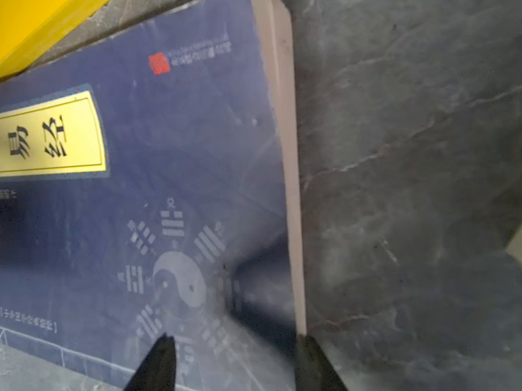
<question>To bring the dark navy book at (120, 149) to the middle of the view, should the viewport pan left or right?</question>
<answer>left</answer>
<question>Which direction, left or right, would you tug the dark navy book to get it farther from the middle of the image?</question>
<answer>left</answer>
